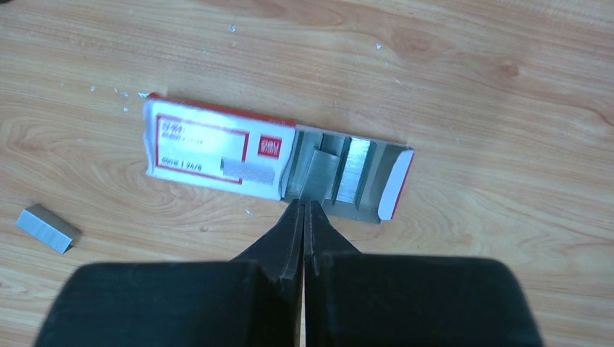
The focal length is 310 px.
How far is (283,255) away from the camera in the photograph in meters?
0.082

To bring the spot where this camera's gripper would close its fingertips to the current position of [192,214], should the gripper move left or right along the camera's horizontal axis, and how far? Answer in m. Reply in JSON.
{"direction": "left", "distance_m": 0.055}

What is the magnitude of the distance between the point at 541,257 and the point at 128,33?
0.808ft

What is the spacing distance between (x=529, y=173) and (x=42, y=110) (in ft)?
0.830

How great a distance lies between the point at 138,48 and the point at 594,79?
21.8cm

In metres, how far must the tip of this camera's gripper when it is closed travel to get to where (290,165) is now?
0.021

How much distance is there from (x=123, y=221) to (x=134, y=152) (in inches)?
1.63

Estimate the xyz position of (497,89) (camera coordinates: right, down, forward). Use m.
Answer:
(0.093, -0.040, 0.149)

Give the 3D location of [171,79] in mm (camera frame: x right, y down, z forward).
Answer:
(-65, -45, 151)

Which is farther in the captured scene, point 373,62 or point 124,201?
point 124,201

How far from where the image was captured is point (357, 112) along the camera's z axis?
153 millimetres

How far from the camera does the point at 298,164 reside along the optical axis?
15.5 cm

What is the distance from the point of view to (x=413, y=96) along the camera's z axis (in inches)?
5.94

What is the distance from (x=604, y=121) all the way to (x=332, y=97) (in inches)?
5.31

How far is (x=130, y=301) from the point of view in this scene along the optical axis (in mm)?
32

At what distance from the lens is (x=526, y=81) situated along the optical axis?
0.484 ft

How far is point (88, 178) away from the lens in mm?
166

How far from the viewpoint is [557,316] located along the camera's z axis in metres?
0.183

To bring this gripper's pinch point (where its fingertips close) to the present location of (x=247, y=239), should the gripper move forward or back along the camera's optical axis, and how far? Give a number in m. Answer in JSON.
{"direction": "forward", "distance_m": 0.024}

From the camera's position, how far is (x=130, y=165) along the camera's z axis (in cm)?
16.4

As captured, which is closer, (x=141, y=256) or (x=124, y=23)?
(x=124, y=23)

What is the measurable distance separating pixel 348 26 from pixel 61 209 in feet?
0.595

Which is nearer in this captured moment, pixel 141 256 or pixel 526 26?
pixel 526 26

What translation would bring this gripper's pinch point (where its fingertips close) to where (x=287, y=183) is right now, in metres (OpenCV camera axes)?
(-0.003, -0.012, 0.008)

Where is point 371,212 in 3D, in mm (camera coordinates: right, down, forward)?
(35, 21, 162)
